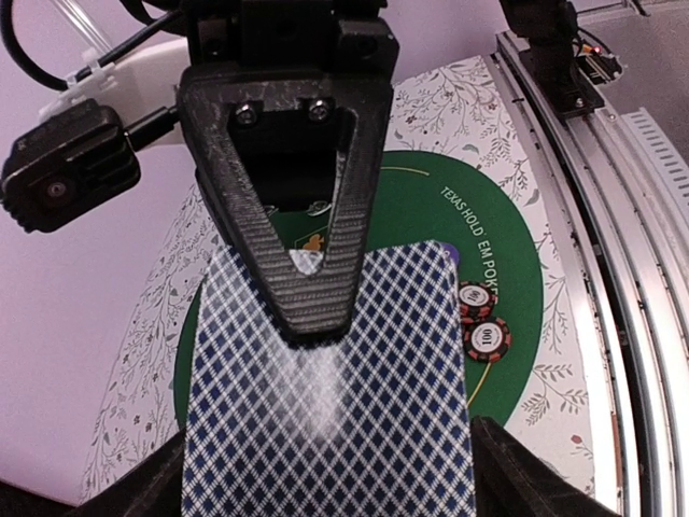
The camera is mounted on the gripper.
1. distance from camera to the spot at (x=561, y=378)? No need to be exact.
24 centimetres
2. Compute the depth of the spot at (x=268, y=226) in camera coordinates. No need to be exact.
9 centimetres
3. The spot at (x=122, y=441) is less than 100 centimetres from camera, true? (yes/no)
yes
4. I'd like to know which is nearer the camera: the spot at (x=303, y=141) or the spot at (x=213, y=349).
the spot at (x=213, y=349)
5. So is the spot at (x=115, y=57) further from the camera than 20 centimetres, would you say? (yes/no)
no
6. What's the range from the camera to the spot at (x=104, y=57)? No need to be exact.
10 centimetres
